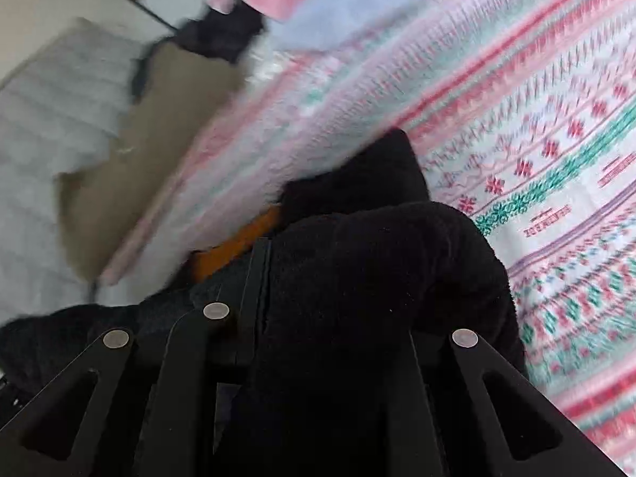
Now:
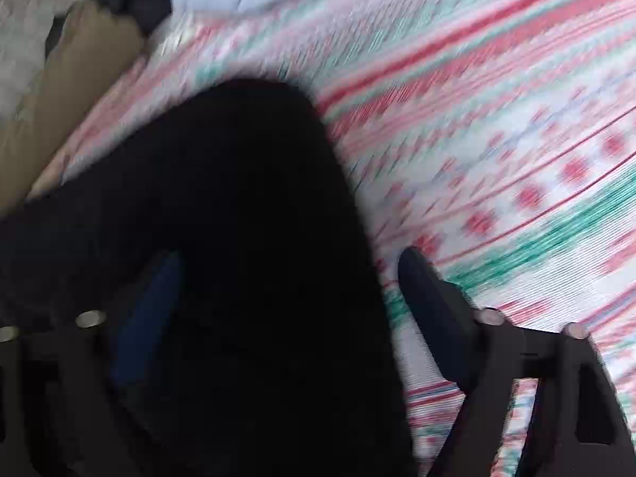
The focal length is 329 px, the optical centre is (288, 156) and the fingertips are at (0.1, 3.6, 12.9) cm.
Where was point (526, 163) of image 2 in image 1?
[547, 129]
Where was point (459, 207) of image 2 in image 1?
[510, 162]
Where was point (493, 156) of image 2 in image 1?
[526, 129]
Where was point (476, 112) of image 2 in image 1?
[514, 104]
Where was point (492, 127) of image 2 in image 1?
[526, 113]
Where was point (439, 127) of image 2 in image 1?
[491, 117]
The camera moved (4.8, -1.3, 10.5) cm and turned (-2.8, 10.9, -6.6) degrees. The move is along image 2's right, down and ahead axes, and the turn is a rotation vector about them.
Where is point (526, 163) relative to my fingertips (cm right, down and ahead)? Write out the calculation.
Match in image 1: (547, 129)
Lens distortion: too large to triangulate
Depth by eye ≈ 14.4 cm
Right of the camera ≈ 12.9 cm
Down from the camera ≈ 0.4 cm
From the fingertips = (right, down, depth) - fingertips = (12.9, 0.4, 14.4) - (0.1, 3.6, 12.9) = (12.8, -3.2, 1.5) cm
Between the fingers? no
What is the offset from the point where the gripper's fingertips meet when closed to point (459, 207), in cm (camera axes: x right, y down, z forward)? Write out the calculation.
Match in image 1: (510, 162)
Lens distortion: too large to triangulate
Depth by eye ≈ 15.5 cm
Right of the camera ≈ 9.0 cm
Down from the camera ≈ 2.7 cm
From the fingertips = (right, down, depth) - fingertips = (9.0, 2.7, 15.5) - (0.1, 3.6, 12.9) = (8.9, -0.9, 2.6) cm
Between the fingers? no
